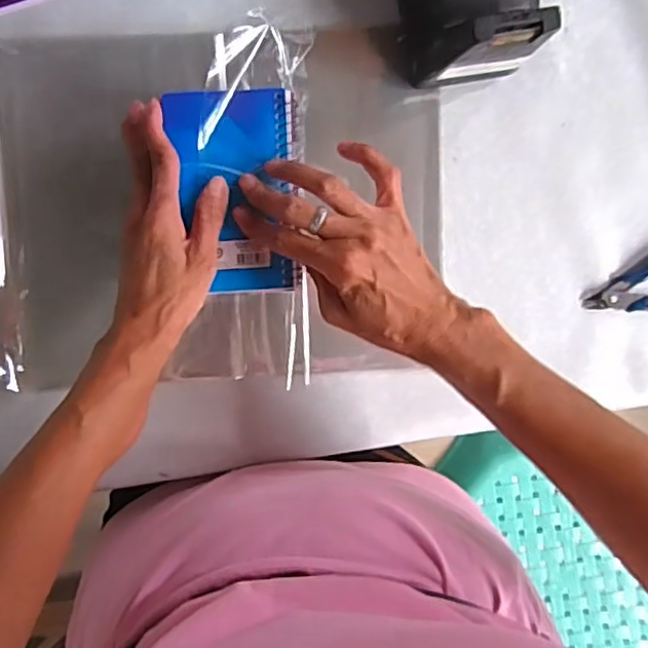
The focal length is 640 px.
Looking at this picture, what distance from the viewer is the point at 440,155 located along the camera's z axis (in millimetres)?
500

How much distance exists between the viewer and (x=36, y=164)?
0.43 meters

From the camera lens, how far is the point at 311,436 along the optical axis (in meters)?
0.51

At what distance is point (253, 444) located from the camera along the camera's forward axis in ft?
1.64

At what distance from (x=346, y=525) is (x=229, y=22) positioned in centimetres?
35.5

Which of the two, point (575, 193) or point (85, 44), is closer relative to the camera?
point (85, 44)

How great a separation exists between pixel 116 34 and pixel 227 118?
123 mm

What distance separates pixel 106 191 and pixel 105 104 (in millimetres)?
64

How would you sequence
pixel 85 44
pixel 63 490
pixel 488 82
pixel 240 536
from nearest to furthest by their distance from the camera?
1. pixel 63 490
2. pixel 240 536
3. pixel 85 44
4. pixel 488 82

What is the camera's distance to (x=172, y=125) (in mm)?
398

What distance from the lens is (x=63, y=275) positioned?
45.7 cm

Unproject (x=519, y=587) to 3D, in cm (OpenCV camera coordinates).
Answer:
(10.5, 14.8, 39.9)

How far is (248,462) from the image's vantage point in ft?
1.64

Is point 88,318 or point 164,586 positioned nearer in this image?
point 164,586

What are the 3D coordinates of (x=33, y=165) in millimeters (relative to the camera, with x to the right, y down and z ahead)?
(-212, -116, 431)

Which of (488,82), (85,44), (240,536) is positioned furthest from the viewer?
(488,82)

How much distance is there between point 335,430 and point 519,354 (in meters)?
0.17

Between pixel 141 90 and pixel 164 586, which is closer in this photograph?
pixel 164 586

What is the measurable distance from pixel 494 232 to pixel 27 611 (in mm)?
407

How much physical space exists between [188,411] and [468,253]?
0.24 metres

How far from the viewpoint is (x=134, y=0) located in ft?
1.45

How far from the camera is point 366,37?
0.48 metres

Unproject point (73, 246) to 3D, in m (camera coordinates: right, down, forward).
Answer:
(-0.191, -0.059, 0.458)
